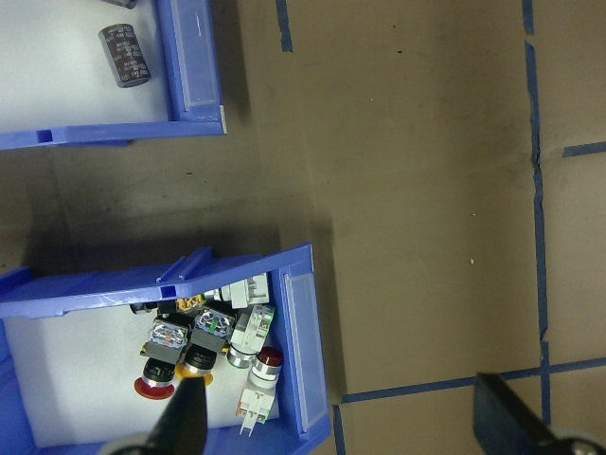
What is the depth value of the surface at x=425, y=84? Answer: About 16.7 inches
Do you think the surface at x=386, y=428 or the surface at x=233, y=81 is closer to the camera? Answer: The surface at x=233, y=81
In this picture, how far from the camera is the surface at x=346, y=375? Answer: About 18.8 inches
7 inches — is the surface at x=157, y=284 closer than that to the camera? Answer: No
